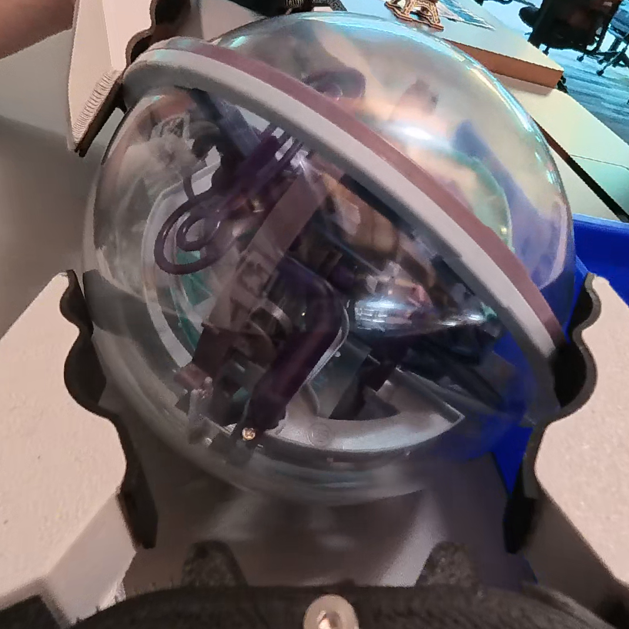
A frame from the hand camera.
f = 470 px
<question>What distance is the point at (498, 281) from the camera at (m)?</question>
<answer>0.092m</answer>
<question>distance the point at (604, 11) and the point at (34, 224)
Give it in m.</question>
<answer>3.976m</answer>
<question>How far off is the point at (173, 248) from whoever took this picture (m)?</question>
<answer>0.110m</answer>
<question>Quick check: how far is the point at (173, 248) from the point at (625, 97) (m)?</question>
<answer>5.318m</answer>
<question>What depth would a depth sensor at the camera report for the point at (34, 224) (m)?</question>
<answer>0.258m</answer>
